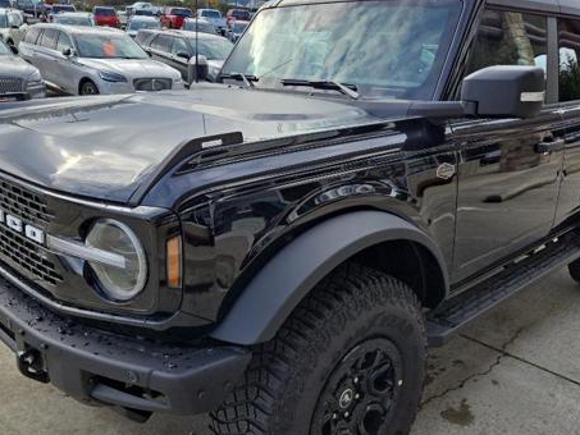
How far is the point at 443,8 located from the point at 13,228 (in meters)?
2.06

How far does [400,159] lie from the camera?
2224 millimetres

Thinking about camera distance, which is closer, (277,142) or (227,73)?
(277,142)

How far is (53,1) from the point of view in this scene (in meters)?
58.9

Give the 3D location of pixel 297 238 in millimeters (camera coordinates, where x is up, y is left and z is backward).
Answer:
(-67, -25, -1878)

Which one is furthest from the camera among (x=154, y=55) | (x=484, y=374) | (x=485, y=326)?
(x=154, y=55)

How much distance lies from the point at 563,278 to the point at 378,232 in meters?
3.27

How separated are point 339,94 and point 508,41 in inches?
36.3

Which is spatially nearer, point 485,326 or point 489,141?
point 489,141

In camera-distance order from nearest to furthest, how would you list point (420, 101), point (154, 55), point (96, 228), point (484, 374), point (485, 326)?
point (96, 228) → point (420, 101) → point (484, 374) → point (485, 326) → point (154, 55)

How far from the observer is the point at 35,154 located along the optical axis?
1.99 m

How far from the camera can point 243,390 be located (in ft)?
6.05

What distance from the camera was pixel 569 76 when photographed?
133 inches

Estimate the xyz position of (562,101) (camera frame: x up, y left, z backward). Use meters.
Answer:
(0.66, -1.55, -3.30)

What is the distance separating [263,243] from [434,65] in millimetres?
1313

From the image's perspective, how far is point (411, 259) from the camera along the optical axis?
244 cm

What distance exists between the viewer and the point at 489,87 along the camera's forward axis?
7.17ft

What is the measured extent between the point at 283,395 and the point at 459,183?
4.06 feet

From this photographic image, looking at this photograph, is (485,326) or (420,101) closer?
(420,101)

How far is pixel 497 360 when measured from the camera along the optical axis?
3.34 m

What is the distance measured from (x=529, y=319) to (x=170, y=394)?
9.78 feet

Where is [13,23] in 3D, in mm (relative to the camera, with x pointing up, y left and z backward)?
(7486, 10660, -22886)

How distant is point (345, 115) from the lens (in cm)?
239
